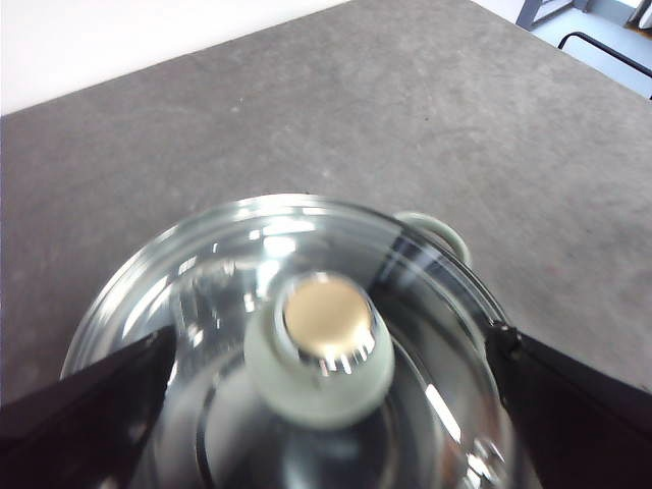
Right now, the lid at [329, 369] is 7.1 cm from the gripper tips.
